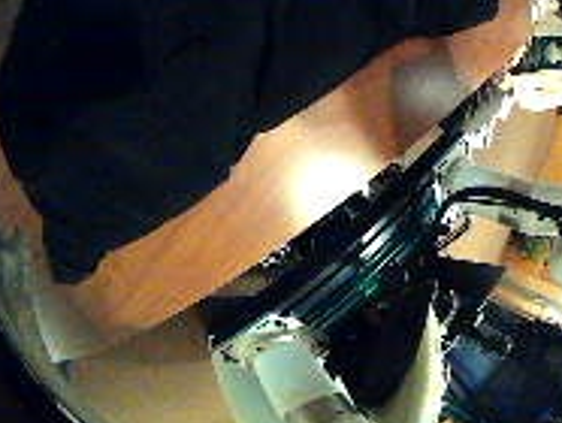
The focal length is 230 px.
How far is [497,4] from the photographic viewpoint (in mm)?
132

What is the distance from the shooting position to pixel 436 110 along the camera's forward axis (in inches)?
8.81

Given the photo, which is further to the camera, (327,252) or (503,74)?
(503,74)

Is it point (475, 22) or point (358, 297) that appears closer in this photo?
point (475, 22)

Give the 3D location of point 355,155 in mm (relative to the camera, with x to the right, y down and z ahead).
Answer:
(71, -53, 213)

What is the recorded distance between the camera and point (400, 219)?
0.363 m

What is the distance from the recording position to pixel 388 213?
1.145 feet

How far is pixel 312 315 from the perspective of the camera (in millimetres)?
381

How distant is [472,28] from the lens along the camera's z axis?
0.180m

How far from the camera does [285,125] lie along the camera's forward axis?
0.179 meters

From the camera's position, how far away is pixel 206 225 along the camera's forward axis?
199 millimetres

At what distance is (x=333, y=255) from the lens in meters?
0.352

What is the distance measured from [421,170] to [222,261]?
1.105ft

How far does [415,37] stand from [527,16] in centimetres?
55.2

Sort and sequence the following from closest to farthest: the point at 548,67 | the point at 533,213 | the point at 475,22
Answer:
the point at 475,22
the point at 533,213
the point at 548,67

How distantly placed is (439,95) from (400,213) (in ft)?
0.681

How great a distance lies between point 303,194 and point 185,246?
0.111m

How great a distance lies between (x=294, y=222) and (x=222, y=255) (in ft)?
0.235

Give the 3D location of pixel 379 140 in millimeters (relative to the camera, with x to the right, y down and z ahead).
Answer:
(100, -70, 215)

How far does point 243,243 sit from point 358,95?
0.561 ft

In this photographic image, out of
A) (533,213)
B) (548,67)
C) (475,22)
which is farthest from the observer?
(548,67)

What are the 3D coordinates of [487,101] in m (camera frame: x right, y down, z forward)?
(0.790, -0.371, 0.566)
